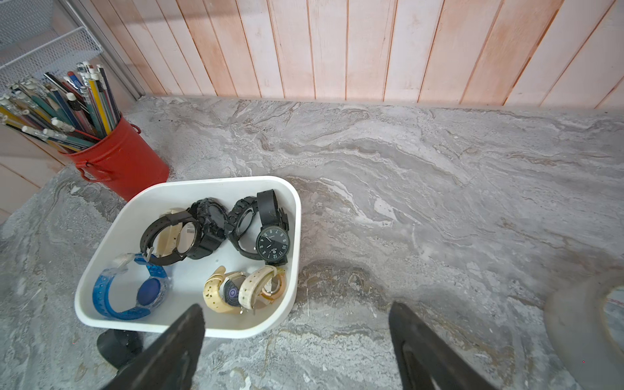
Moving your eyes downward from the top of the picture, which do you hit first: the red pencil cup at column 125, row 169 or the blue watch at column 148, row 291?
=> The red pencil cup.
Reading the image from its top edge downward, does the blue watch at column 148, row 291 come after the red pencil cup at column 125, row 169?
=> Yes.
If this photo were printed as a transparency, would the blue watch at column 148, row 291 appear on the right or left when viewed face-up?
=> Left.
